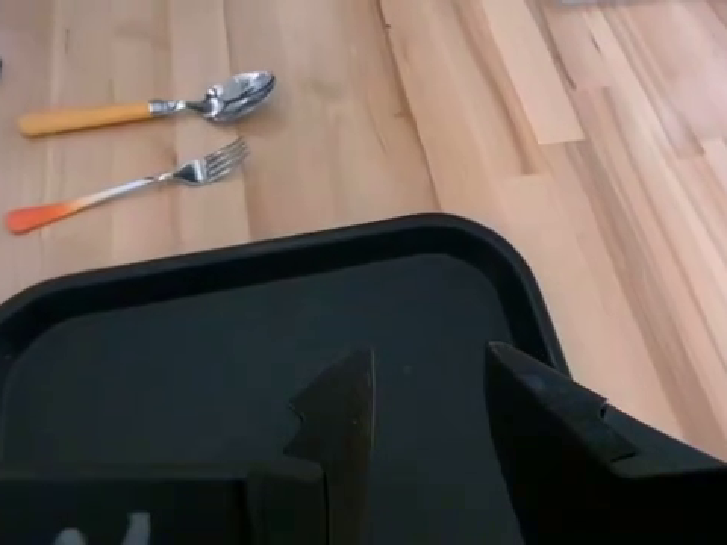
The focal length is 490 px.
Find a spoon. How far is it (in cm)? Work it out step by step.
Location: (235, 97)
Edge pixels: (34, 135), (271, 91)
Span in the image = sqrt((271 - 34)^2 + (135 - 91)^2) = 241 px
Real span ≈ 18.0 cm
Distance from the camera = focal length * real span / span in the image = 490 * 18.0 / 241 = 36.6 cm
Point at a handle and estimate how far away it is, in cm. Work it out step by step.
Location: (40, 123)
Edge pixels: (19, 127), (150, 108)
Span in the image = sqrt((150 - 19)^2 + (127 - 108)^2) = 132 px
Real span ≈ 9.6 cm
Distance from the camera = focal length * real span / span in the image = 490 * 9.6 / 132 = 35.6 cm
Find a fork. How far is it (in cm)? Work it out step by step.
Location: (199, 173)
Edge pixels: (7, 230), (247, 153)
Span in the image = sqrt((247 - 7)^2 + (230 - 153)^2) = 252 px
Real span ≈ 17.1 cm
Distance from the camera = focal length * real span / span in the image = 490 * 17.1 / 252 = 33.2 cm
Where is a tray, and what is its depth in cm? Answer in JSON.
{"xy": [138, 364], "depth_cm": 30.3}
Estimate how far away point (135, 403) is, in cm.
29.4
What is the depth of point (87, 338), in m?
0.307
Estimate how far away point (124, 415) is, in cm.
29.1
